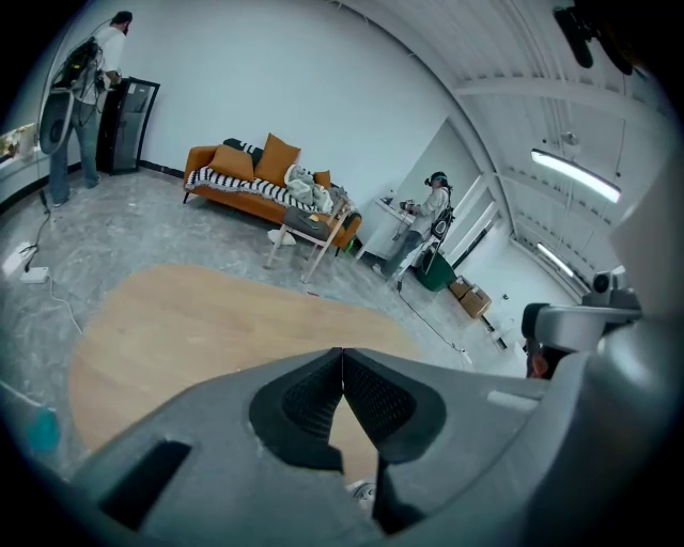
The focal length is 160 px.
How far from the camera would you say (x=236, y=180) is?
113.7cm

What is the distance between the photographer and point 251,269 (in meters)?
1.059

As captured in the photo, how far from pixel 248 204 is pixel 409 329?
6.390 ft

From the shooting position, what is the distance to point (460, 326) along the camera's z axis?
2443 millimetres

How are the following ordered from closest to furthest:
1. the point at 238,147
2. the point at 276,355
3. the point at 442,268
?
the point at 276,355, the point at 238,147, the point at 442,268

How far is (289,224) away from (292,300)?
0.638 meters

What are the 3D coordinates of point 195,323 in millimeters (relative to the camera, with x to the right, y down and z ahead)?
(-307, 118, 260)

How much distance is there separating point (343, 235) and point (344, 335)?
1.336 meters

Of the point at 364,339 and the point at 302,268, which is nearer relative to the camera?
the point at 364,339

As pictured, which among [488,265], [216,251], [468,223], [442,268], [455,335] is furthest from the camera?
[488,265]

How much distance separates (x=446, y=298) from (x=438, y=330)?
1.805 metres

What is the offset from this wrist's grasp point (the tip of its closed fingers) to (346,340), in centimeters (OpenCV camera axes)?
(0.9, 16.4, 34.6)

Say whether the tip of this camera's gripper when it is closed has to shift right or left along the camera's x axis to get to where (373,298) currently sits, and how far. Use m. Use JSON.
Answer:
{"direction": "right", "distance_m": 0.328}

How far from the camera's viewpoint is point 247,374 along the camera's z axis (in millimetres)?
67

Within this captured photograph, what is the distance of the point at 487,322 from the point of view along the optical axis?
13.017 ft

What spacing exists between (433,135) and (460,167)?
0.945 meters

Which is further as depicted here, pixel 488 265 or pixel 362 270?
pixel 488 265

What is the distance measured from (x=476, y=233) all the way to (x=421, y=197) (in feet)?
7.169

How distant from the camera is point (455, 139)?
73.67 inches

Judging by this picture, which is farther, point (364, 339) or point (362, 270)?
point (362, 270)

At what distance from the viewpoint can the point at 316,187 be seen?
5.436ft

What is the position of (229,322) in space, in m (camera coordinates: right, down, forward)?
(-0.252, 0.124, 0.311)

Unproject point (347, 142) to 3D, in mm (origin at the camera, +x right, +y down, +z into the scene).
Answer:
(81, -1485, 1639)

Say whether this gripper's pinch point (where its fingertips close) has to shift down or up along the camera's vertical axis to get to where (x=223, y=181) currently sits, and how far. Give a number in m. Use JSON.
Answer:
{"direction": "up", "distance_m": 0.767}

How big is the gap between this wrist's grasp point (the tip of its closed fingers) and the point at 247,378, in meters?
0.071

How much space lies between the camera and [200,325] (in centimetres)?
26.5

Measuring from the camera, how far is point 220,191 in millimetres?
1098
